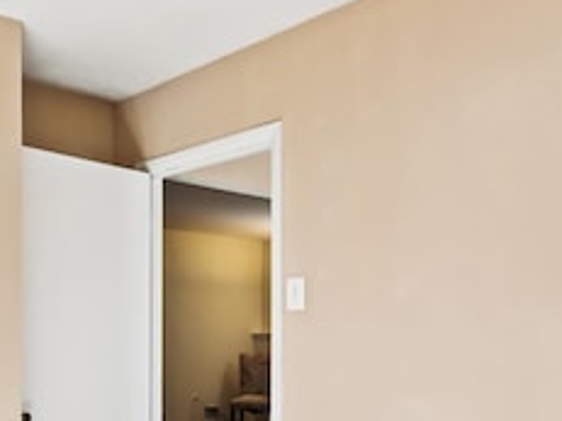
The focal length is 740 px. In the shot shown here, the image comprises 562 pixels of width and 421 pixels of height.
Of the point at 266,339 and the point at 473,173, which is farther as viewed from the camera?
the point at 266,339

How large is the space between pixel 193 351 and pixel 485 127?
6.10m

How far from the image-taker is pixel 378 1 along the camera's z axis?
2.78 metres

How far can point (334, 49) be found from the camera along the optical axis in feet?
9.50

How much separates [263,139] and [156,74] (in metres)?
0.69

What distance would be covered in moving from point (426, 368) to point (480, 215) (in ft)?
1.68

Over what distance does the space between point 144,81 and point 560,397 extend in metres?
2.27

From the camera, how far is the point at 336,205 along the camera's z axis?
9.19 ft

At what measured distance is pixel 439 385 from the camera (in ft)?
7.97

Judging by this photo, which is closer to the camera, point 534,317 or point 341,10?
point 534,317

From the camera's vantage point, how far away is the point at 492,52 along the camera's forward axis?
8.12ft

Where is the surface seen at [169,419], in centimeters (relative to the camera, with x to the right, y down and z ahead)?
(-120, 224, 762)

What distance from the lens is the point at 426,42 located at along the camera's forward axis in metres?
2.64

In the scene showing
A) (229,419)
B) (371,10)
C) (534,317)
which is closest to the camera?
(534,317)

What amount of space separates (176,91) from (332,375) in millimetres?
1553

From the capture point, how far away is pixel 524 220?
7.65 ft

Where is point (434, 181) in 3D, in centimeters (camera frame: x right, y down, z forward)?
(48, -8, 255)

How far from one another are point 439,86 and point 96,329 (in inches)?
68.1

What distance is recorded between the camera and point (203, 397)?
26.5 feet

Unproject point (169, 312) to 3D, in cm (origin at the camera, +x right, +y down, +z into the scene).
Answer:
(-121, 110, 781)

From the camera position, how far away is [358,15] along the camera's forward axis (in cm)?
284

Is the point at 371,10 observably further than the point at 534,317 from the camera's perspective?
Yes

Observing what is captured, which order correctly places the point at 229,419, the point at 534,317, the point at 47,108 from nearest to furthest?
1. the point at 534,317
2. the point at 47,108
3. the point at 229,419
